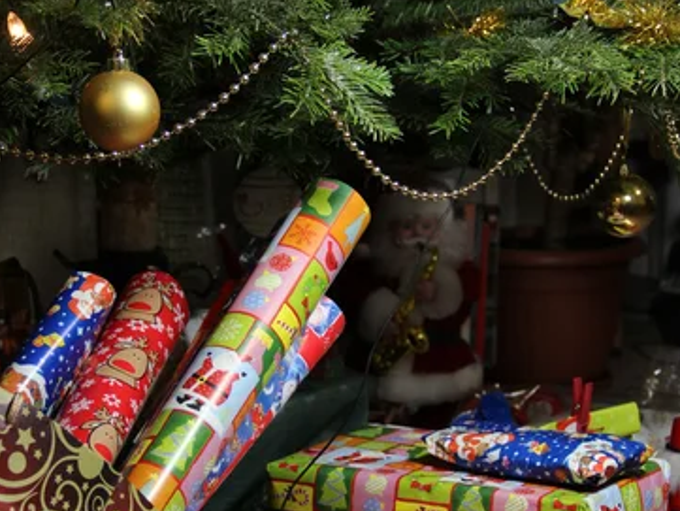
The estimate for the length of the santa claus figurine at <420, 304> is 0.9 feet.
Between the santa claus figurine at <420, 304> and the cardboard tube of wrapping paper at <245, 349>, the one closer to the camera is the cardboard tube of wrapping paper.
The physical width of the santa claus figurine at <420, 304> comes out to 0.5 feet.
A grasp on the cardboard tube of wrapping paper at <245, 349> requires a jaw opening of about 0.2 feet.
